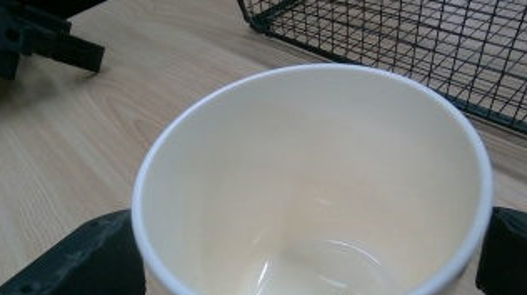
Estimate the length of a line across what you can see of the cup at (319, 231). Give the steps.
Actual size ≈ 6.5 cm
Endpoints: (134, 231), (484, 231)
Apparent size = 484 - 134 = 350 px
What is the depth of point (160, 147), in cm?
10.2
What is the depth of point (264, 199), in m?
0.14
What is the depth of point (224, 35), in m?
0.33
